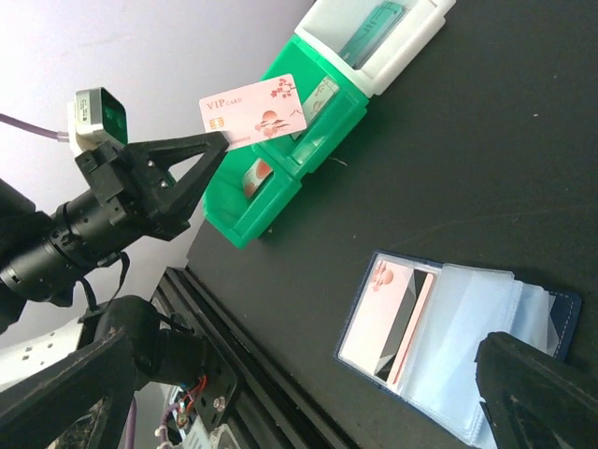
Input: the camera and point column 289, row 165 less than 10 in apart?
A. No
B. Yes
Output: A.
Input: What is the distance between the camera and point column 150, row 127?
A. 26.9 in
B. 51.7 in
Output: A.
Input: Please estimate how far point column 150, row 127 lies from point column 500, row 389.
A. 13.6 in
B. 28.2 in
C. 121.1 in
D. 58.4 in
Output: B.
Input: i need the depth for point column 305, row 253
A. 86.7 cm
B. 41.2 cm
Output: B.
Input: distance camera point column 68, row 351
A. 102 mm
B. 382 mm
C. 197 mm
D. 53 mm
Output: B.
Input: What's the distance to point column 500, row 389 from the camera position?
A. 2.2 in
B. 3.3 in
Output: B.
